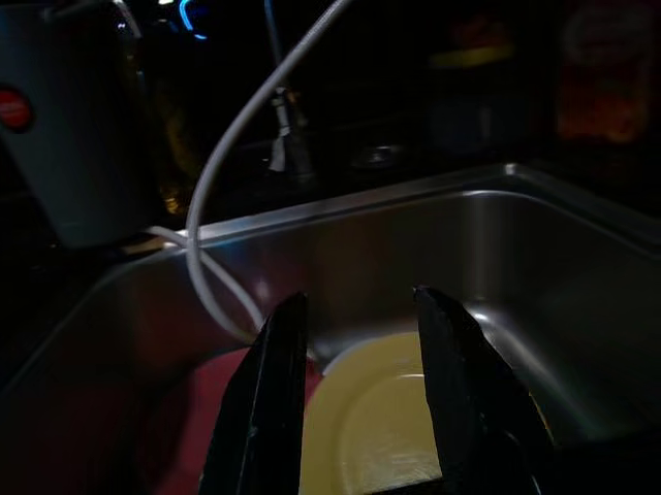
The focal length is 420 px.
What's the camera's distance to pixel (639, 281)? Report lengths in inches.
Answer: 12.9 inches.
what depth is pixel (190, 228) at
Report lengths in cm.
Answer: 35.4 centimetres.
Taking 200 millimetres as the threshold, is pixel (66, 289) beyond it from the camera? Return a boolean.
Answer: True
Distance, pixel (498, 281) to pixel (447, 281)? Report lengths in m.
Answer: 0.059 metres.
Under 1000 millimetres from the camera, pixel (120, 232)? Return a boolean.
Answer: True
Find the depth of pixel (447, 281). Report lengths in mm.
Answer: 520 millimetres.
